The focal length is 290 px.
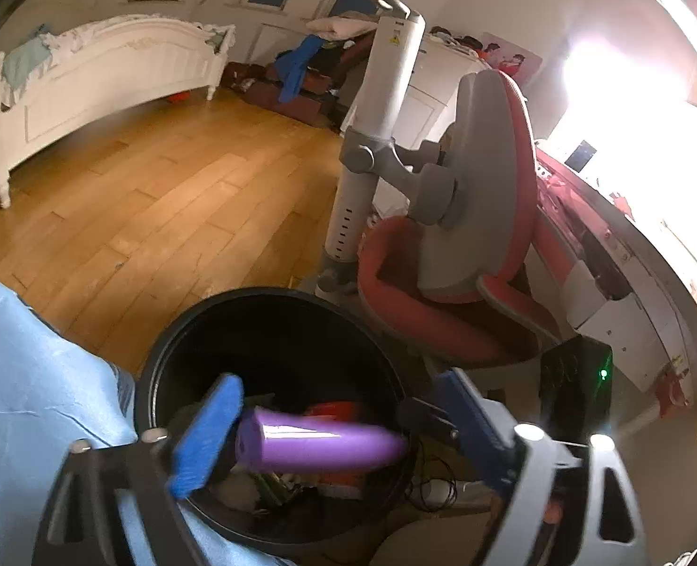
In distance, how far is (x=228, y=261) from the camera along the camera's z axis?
92.4cm

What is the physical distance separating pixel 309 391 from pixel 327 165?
1628 mm

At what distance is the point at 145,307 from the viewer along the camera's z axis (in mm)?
682

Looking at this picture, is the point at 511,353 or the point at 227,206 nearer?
the point at 511,353

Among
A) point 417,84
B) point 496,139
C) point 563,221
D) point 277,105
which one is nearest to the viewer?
point 563,221

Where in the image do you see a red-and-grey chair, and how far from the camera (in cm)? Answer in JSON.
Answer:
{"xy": [466, 248], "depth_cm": 42.6}

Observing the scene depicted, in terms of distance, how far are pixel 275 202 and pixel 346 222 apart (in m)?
0.766

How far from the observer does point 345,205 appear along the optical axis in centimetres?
59.0

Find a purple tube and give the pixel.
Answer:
[320,443]

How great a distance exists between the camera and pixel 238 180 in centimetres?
126.4

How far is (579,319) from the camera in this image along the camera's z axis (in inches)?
8.88

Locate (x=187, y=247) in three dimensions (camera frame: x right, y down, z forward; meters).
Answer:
(-0.553, -0.129, 0.885)

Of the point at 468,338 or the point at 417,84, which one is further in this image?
the point at 417,84

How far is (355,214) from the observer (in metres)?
0.597

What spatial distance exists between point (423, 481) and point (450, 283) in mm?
511

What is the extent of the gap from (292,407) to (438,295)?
313 millimetres

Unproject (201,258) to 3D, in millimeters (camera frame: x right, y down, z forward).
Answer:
(-490, -88, 883)

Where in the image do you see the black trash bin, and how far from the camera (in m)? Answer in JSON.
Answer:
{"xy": [159, 356], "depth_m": 0.219}

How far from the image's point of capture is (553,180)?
1.029 ft

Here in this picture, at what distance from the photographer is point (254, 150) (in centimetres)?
153.4
